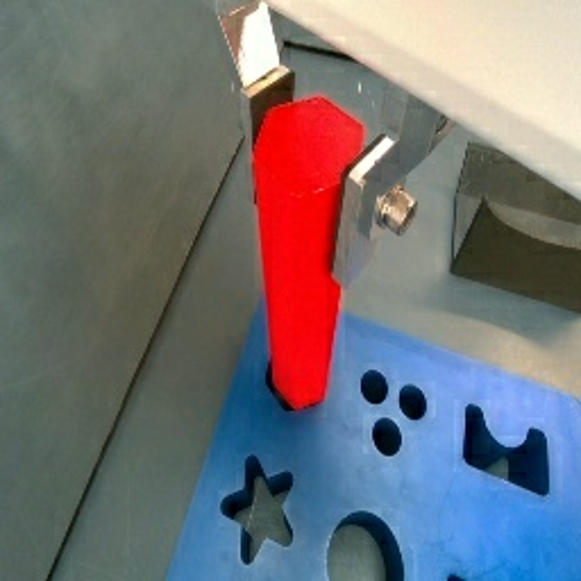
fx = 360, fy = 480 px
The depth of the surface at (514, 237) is 29cm.
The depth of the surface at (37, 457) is 25cm.
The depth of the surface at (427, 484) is 22cm.
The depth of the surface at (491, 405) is 24cm.
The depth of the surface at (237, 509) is 25cm.
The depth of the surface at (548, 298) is 32cm.
